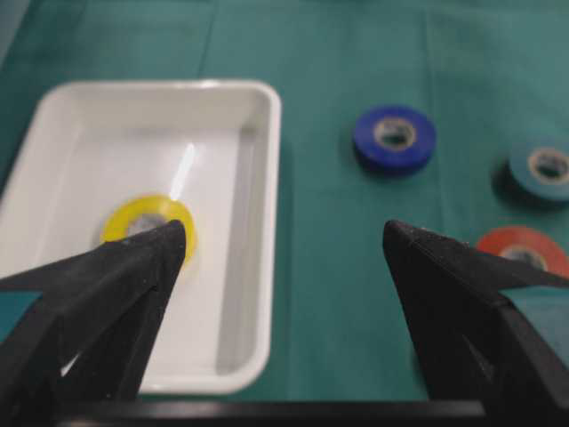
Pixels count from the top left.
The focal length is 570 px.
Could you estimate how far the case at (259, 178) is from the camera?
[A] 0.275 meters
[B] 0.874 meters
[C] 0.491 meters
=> C
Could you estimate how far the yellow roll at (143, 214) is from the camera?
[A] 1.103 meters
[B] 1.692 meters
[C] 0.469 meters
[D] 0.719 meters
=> C
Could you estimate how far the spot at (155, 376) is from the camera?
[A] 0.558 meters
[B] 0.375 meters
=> B
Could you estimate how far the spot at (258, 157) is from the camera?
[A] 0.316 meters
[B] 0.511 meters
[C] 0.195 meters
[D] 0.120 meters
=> B
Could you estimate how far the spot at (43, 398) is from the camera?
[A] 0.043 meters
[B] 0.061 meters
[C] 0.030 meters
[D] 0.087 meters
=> D
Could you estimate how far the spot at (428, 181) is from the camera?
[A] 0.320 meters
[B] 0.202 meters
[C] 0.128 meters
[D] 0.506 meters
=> D
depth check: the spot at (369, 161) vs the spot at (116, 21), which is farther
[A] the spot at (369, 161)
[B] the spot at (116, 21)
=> B
